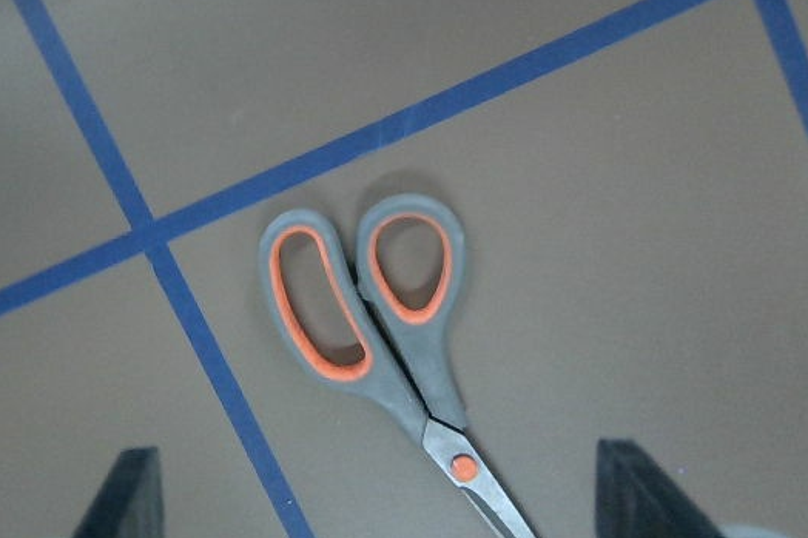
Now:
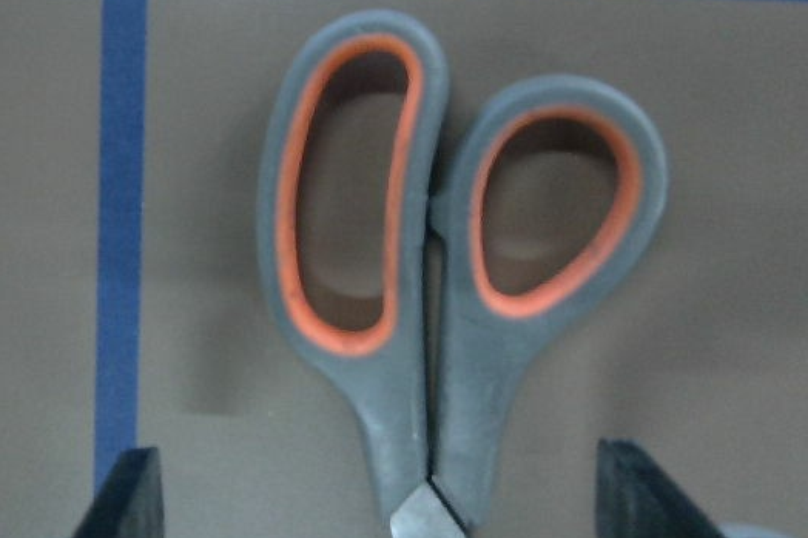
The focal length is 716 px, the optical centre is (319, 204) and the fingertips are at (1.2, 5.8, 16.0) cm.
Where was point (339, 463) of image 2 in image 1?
[386, 430]
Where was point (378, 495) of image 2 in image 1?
[410, 436]
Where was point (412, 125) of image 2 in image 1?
[328, 260]
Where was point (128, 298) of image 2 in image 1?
[239, 401]
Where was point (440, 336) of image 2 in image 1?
[397, 346]
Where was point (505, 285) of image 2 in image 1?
[416, 306]
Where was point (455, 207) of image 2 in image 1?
[369, 285]
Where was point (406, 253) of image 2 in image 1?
[358, 318]
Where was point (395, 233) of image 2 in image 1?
[348, 311]
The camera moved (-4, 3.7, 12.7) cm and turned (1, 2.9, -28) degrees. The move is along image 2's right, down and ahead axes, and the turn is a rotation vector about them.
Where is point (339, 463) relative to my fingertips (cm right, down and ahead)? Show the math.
Match in image 1: (386, 430)
Lens distortion: small
Corrected for the turn = (386, 430) rotated by (-1, -2.9, 28) degrees = (234, 440)
Parallax in x = 234 - 339 = -105 px
Pixels from centre = 234 - 319 = -85 px
Depth = (focal length × move right - pixels from centre × move ahead) / parallax = (716 × (-4) - (-85) × 12.7) / (-105) = (-2864 - (-1079.5)) / (-105) = -1784.5 / (-105) = 17.0 cm
Right of the camera = (x - centre x) × depth / focal length = (339 - 319) × 17.0 / 716 = 0.5 cm
Down from the camera = (y - centre y) × depth / focal length = (463 - 204) × 17.0 / 716 = 6.1 cm
Offset = (right, down, depth) - fingertips = (0.5, 6.1, 17.0) - (1.2, 5.8, 16.0) = (-0.7, 0.3, 1.0) cm
Is that point where the fingertips would close? maybe
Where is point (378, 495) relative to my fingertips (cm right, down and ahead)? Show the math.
Match in image 1: (410, 436)
Lens distortion: small
Corrected for the turn = (410, 436) rotated by (-1, -2.9, 28) degrees = (252, 456)
Parallax in x = 252 - 378 = -126 px
Pixels from centre = 252 - 319 = -67 px
Depth = (focal length × move right - pixels from centre × move ahead) / parallax = (716 × (-4) - (-67) × 12.7) / (-126) = (-2864 - (-850.9)) / (-126) = -2013.1 / (-126) = 16.0 cm
Right of the camera = (x - centre x) × depth / focal length = (378 - 319) × 16.0 / 716 = 1.3 cm
Down from the camera = (y - centre y) × depth / focal length = (495 - 204) × 16.0 / 716 = 6.5 cm
Offset = (right, down, depth) - fingertips = (1.3, 6.5, 16.0) - (1.2, 5.8, 16.0) = (0.1, 0.7, 0.0) cm
Is that point where the fingertips would close? yes
